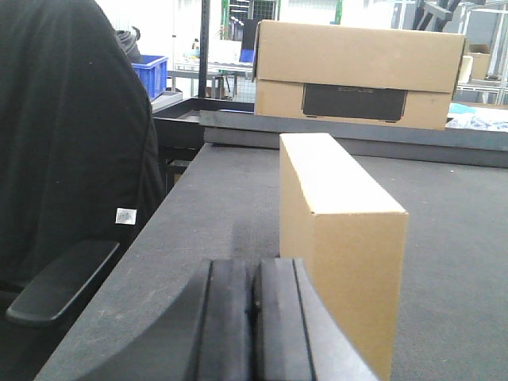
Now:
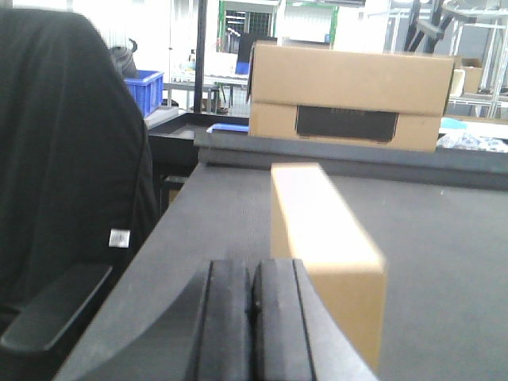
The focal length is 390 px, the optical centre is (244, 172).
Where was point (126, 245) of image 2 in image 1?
[133, 222]
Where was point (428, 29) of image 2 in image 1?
[436, 10]
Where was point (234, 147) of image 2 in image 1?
[240, 126]
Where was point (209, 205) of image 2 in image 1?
[216, 181]
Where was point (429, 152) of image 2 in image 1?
[439, 131]
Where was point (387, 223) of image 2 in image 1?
[397, 198]
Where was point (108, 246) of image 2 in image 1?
[115, 223]
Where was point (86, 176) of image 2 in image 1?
[91, 154]
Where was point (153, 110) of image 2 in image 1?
[157, 96]
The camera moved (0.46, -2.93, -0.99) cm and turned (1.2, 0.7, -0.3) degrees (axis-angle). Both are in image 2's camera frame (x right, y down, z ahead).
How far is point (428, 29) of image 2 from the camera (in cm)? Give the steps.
Match in image 1: (436, 10)
Lens distortion: small
With the camera's turn undone = (436, 10) rotated by (-1.2, -0.7, 0.3) degrees = (429, 21)
Disparity in y = 21 − 29 = -8 px, too small to triangulate
Estimated depth ≈ 159.0 cm
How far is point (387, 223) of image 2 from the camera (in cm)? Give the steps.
Match in image 1: (397, 198)
Lens distortion: small
With the camera's turn undone = (397, 198) rotated by (-1.2, -0.7, 0.3) degrees = (392, 207)
Disparity in y = 207 − 223 = -16 px
Pixels from centre = 207 − 172 = 35 px
Depth = (focal length × move down − pixels from centre × move ahead) ÷ disparity = (390 × (-2.93) − 35 × (-0.99)) ÷ (-16) = (-1142.7 − (-34.65)) ÷ (-16) = -1108.05 ÷ (-16) = 69.3 cm
